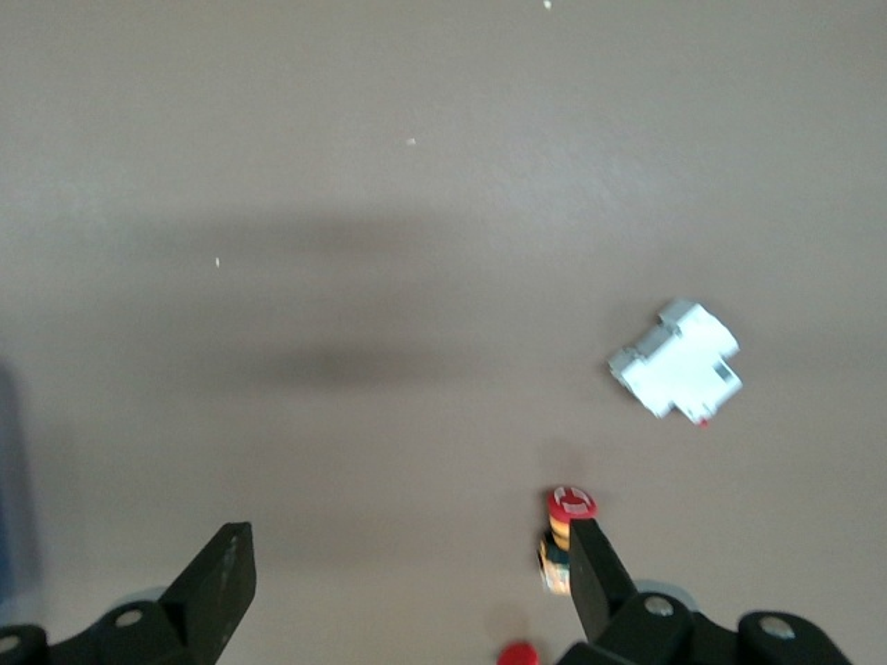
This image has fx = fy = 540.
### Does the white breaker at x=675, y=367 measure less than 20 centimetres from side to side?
yep

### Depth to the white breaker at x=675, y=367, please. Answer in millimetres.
approximately 380 millimetres

